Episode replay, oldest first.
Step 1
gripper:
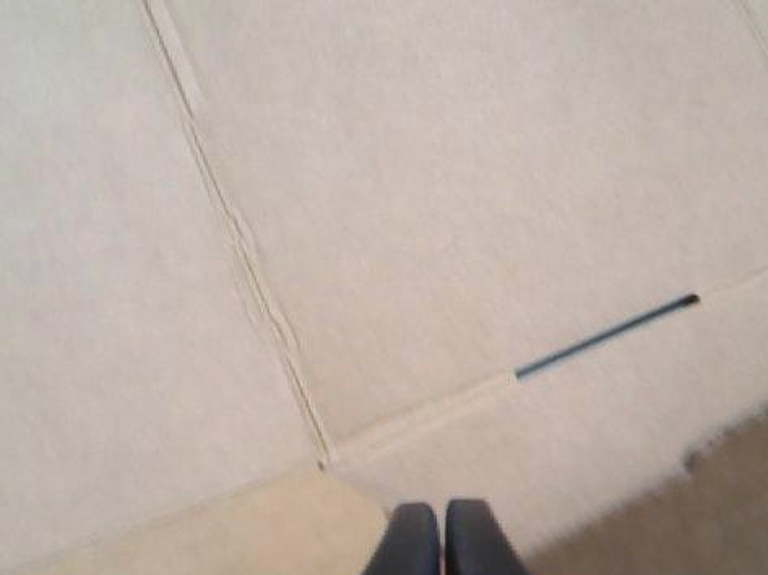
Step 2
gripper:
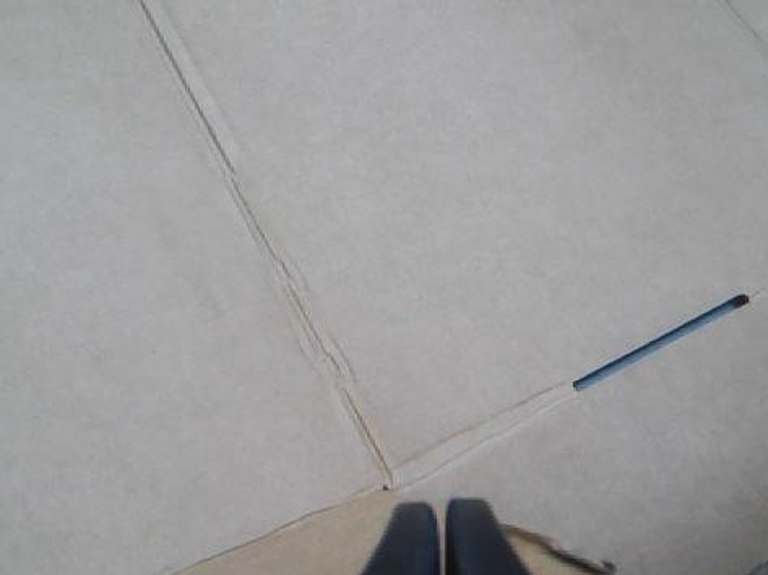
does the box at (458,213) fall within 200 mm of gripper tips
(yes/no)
Yes.
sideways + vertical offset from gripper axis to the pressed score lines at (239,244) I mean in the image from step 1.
60 mm left and 15 mm up.
